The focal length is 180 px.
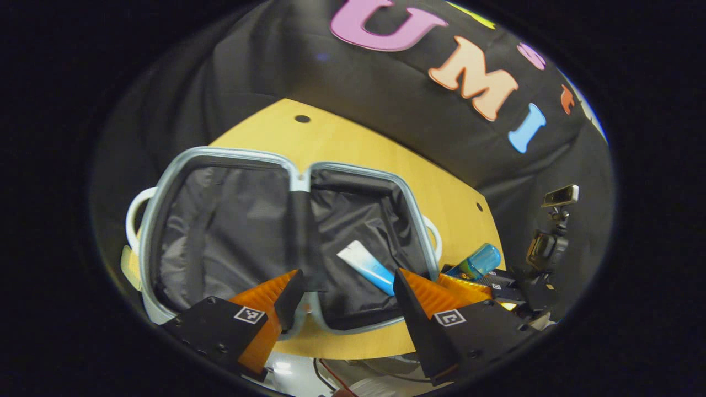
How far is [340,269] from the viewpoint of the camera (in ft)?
0.828

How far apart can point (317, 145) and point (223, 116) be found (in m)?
0.527

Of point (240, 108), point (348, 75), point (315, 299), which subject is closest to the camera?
point (315, 299)

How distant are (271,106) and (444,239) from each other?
71.2 cm

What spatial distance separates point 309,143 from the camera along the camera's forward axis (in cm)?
42.9

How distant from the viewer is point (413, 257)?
30.0 cm

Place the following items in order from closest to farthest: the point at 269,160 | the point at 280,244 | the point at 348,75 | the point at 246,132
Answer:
1. the point at 280,244
2. the point at 269,160
3. the point at 246,132
4. the point at 348,75

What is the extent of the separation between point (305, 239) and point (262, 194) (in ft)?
0.342

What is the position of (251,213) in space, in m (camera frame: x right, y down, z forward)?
(-0.141, 0.017, 0.215)

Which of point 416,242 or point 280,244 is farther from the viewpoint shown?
point 416,242

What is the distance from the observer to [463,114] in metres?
0.461

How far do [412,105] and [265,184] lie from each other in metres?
0.532

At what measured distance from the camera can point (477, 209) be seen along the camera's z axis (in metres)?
0.647

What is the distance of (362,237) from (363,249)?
3.2cm

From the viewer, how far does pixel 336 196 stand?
345mm

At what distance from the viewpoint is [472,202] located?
659 millimetres

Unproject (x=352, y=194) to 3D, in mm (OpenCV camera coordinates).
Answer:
(-1, -17, 362)

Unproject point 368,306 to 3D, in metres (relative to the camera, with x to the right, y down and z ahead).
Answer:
(0.024, 0.181, 0.226)

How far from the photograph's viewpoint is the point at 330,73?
16.47 inches

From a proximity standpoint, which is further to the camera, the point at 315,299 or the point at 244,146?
the point at 244,146

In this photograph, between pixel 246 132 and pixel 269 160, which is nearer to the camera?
pixel 269 160

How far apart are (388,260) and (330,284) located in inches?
4.90

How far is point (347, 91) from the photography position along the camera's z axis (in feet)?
1.577
